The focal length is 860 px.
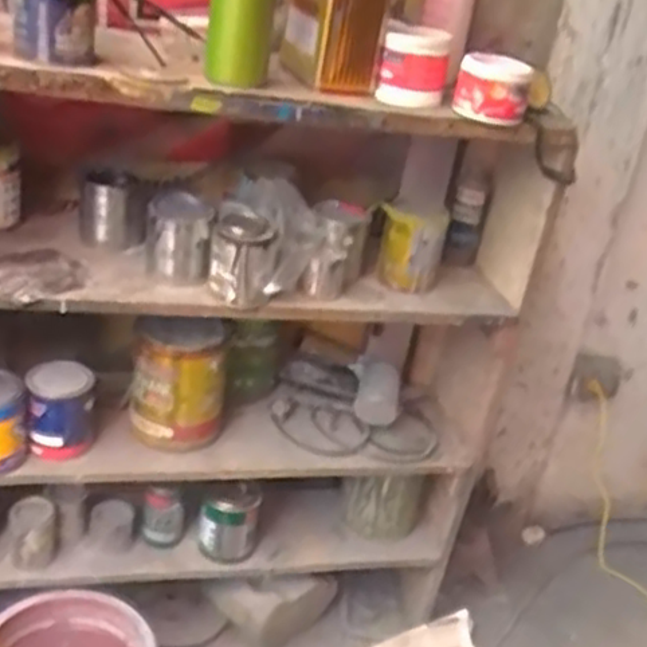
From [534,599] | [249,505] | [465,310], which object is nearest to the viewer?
[465,310]

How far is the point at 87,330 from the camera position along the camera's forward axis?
1503 mm

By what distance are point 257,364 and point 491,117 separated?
2.069 feet

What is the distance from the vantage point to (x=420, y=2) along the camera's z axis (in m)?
1.336

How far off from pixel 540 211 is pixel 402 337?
486 mm

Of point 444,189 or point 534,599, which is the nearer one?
point 444,189

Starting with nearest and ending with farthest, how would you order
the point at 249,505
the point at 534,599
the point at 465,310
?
1. the point at 465,310
2. the point at 249,505
3. the point at 534,599

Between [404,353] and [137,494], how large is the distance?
57.2cm

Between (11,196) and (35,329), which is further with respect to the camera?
(35,329)

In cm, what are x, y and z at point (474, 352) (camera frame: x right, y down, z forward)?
(26.3, 5.0, 149.3)

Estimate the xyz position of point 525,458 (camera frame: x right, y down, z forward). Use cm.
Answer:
(46.0, 30.7, 194.1)

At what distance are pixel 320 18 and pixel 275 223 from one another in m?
0.290

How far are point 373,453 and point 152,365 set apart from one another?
0.415 m

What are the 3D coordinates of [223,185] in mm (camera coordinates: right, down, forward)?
(-170, -235, 1500)

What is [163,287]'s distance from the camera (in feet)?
4.276

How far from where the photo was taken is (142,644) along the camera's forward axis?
1423mm

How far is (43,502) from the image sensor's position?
4.800ft

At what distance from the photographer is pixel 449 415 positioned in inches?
64.08

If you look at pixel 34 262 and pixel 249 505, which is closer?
pixel 34 262

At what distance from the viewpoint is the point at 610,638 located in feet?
5.649

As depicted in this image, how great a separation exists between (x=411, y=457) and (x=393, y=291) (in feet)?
1.057

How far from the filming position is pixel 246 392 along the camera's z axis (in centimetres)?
154.5

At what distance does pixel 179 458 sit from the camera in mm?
1441
